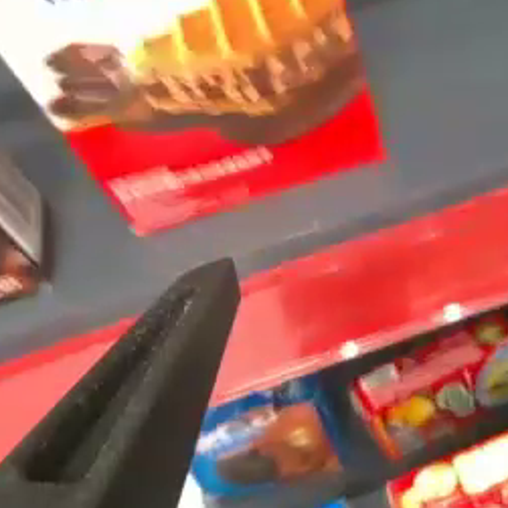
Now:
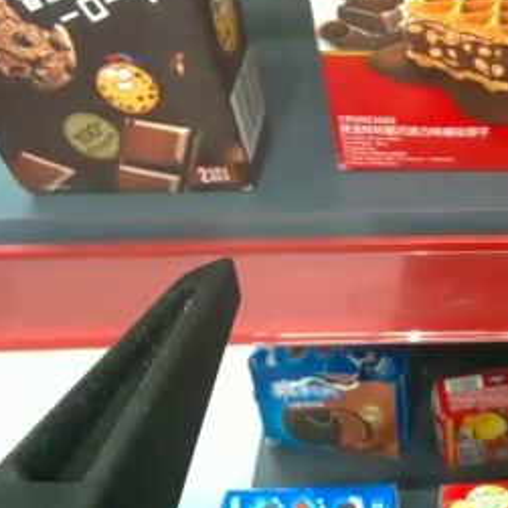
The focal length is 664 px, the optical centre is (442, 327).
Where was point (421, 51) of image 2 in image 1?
[166, 99]
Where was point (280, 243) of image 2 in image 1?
[95, 337]
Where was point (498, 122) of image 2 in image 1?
[277, 141]
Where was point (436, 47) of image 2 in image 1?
[178, 91]
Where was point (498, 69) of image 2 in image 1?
[254, 93]
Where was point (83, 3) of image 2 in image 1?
out of view
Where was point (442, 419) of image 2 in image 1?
[369, 420]
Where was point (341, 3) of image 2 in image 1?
[58, 77]
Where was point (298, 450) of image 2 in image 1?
[242, 495]
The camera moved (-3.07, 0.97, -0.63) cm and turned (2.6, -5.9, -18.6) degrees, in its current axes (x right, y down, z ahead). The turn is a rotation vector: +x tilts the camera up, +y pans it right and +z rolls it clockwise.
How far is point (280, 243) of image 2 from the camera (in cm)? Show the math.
Same point in image 1: (95, 337)
Lens distortion: small
Corrected for the turn = (95, 337) rotated by (-2.6, 5.9, 18.6) degrees = (187, 270)
Shift in x = 187 − 280 = -93 px
Pixels from centre = 187 − 442 = -255 px
Depth = (focal length × move right − pixels from centre × move ahead) ÷ shift = (664 × (-3.07) − (-255) × (-0.63)) ÷ (-93) = (-2038.48 − 160.65) ÷ (-93) = -2199.13 ÷ (-93) = 23.6 cm
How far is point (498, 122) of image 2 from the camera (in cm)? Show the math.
Same point in image 1: (277, 141)
Lens distortion: small
Corrected for the turn = (277, 141) rotated by (-2.6, 5.9, 18.6) degrees = (409, 144)
Shift in x = 409 − 498 = -89 px
Pixels from centre = 409 − 442 = -33 px
Depth = (focal length × move right − pixels from centre × move ahead) ÷ shift = (664 × (-3.07) − (-33) × (-0.63)) ÷ (-89) = (-2038.48 − 20.79) ÷ (-89) = -2059.27 ÷ (-89) = 23.1 cm
